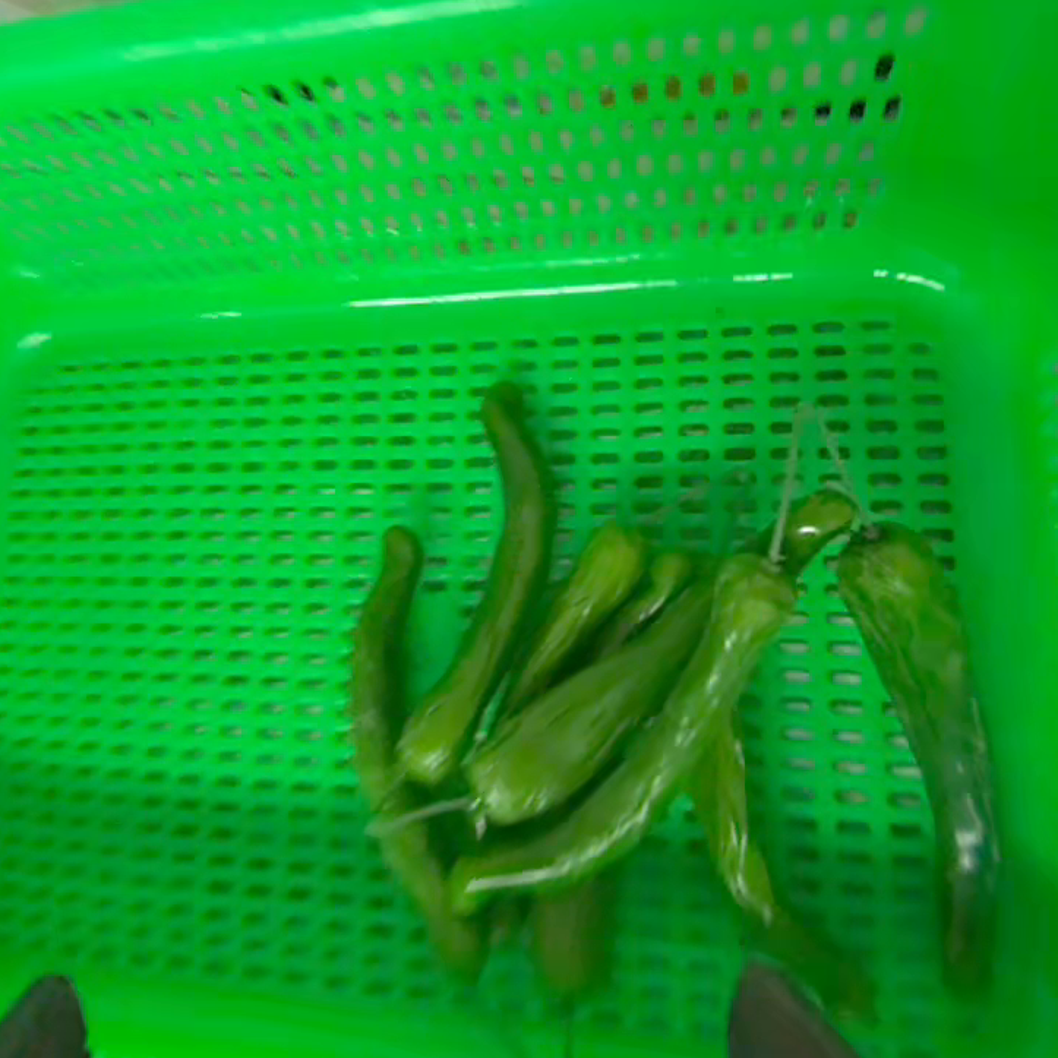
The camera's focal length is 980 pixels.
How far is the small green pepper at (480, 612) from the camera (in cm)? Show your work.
Physical size ~ 8.9 cm
Edges: (438, 783), (527, 430)
Size in pixels = sqrt((527 - 438)**2 + (783 - 430)**2) = 364 px
Distance from the camera = focal length * physical size / size in pixels = 980 * 8.9 / 364 = 24.0 cm
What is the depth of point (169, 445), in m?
0.31
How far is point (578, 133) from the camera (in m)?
0.23
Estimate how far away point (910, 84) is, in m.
0.21
